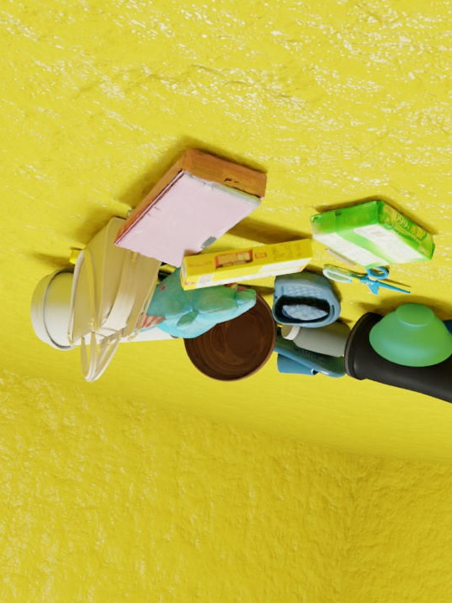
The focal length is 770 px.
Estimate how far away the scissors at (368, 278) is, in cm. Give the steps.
Edges: (323, 268), (409, 293)
Physical size across the line of sight ≈ 11.9 cm
Size in the image = sqrt((409 - 323)^2 + (293 - 268)^2) = 90 px
Depth = focal length * physical size / size in the image = 770 * 11.9 / 90 = 101.8 cm
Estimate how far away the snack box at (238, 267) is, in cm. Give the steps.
Edges: (180, 273), (312, 253)
Physical size across the line of sight ≈ 16.0 cm
Size in the image = sqrt((312 - 180)^2 + (273 - 253)^2) = 134 px
Depth = focal length * physical size / size in the image = 770 * 16.0 / 134 = 91.9 cm
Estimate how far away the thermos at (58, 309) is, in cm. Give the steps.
Edges: (62, 269), (168, 339)
Physical size across the line of sight ≈ 19.9 cm
Size in the image = sqrt((168 - 62)^2 + (339 - 269)^2) = 127 px
Depth = focal length * physical size / size in the image = 770 * 19.9 / 127 = 120.7 cm
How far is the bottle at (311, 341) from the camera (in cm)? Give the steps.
Edges: (281, 328), (346, 341)
Physical size across the line of sight ≈ 10.9 cm
Size in the image = sqrt((346 - 281)^2 + (341 - 328)^2) = 66 px
Depth = focal length * physical size / size in the image = 770 * 10.9 / 66 = 127.2 cm
